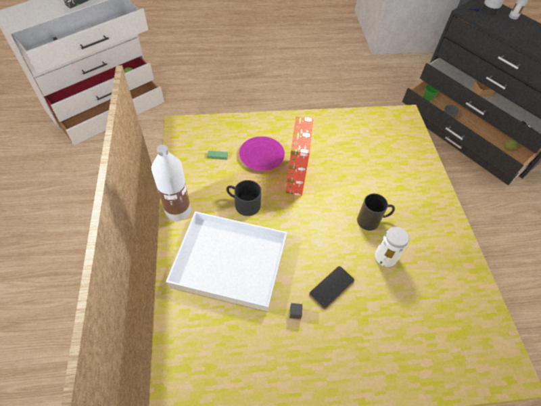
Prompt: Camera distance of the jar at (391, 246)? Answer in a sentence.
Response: It's 1.22 m away.

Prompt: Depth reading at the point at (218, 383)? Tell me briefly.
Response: 1.10 m or so.

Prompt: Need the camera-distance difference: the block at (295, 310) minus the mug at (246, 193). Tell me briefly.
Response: Close to -0.26 m.

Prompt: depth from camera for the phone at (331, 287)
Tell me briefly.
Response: About 1.26 m.

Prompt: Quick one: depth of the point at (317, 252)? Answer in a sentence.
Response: I'd estimate 1.33 m.

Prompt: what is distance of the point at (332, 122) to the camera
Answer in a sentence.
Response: I'd say 1.68 m.

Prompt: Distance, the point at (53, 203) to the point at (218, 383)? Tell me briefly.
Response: Somewhere around 1.58 m.

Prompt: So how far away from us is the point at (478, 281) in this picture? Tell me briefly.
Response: Roughly 1.30 m.

